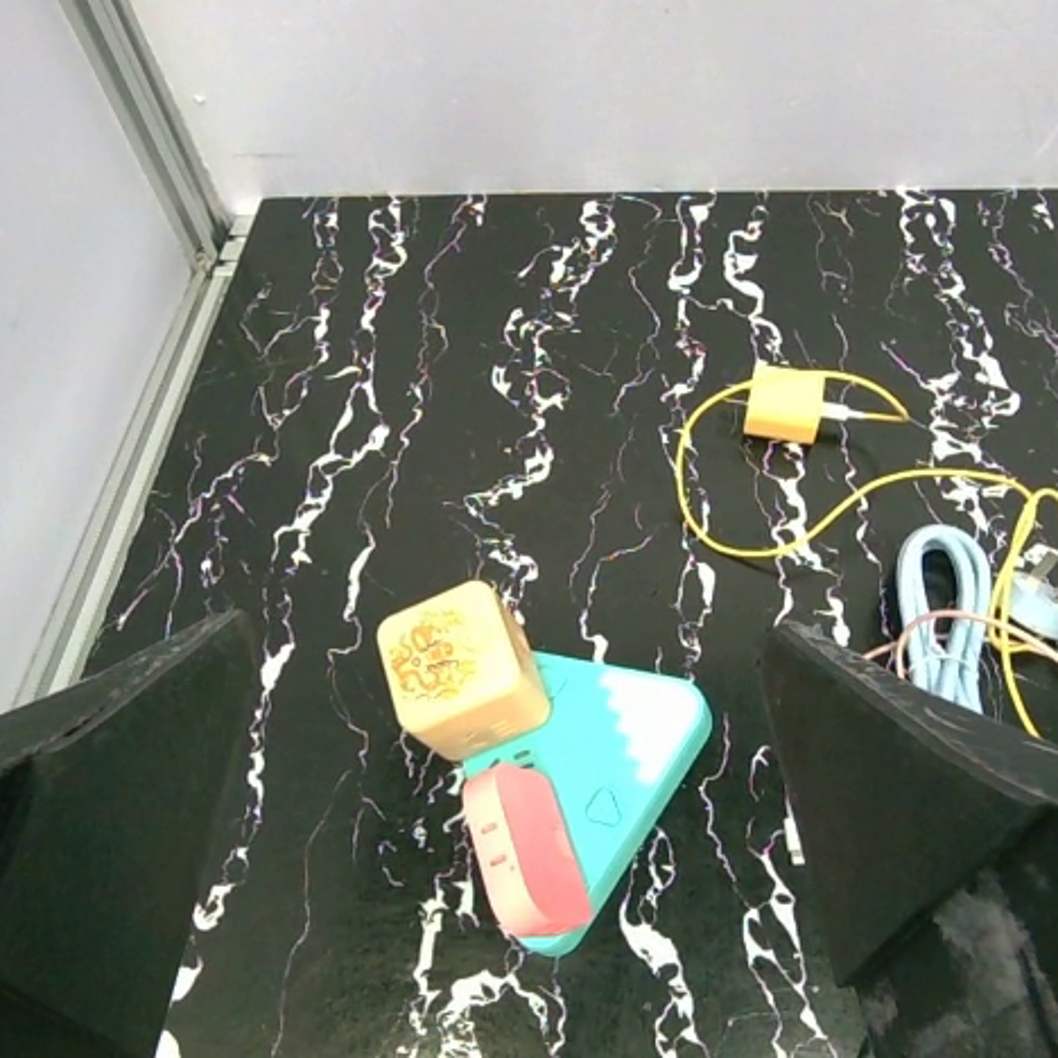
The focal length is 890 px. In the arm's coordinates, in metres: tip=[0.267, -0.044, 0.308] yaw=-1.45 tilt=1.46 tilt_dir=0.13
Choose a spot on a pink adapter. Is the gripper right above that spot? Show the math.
Pink adapter: pixel (534, 887)
Spot straight below the gripper: (565, 903)
Offset right in the picture ≈ -0.011 m
Offset up in the picture ≈ 0.003 m
Picture right, in the arm's axes = (cos(yaw), sin(yaw)) = (cos(-1.45), sin(-1.45)) = (0.121, -0.993)
Picture up, in the arm's axes = (-sin(yaw), cos(yaw)) = (0.993, 0.121)
Move = offset right × picture right + offset up × picture up = -0.011 × (0.121, -0.993) + 0.003 × (0.993, 0.121) = (0.002, 0.011) m
New position = tip + move = (0.267, -0.044) + (0.002, 0.011) = (0.269, -0.033) m
Distance to move = √(0.002² + 0.011²) = 0.011 m
Lined up (within 0.02 m)? 0.011 < 0.02, so yes
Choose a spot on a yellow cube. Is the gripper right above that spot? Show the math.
Yellow cube: pixel (460, 663)
Spot straight below the gripper: (565, 903)
Offset right in the picture ≈ -0.042 m
Offset up in the picture ≈ 0.093 m
Picture right, in the arm's axes = (cos(yaw), sin(yaw)) = (cos(-1.45), sin(-1.45)) = (0.121, -0.993)
Picture up, in the arm's axes = (-sin(yaw), cos(yaw)) = (0.993, 0.121)
Move = offset right × picture right + offset up × picture up = -0.042 × (0.121, -0.993) + 0.093 × (0.993, 0.121) = (0.087, 0.053) m
New position = tip + move = (0.267, -0.044) + (0.087, 0.053) = (0.354, 0.009) m
Distance to move = √(0.087² + 0.053²) = 0.102 m
Lined up (within 0.02 m)? 0.102 ≥ 0.02, so no
